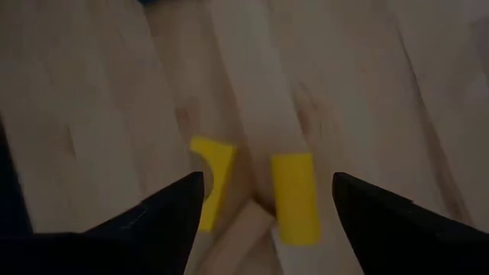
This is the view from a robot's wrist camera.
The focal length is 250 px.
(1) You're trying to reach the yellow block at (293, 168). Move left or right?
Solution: right
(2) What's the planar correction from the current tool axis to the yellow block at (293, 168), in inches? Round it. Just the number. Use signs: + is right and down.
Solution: [1, 1]
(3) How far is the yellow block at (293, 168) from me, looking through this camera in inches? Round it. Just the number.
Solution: 7
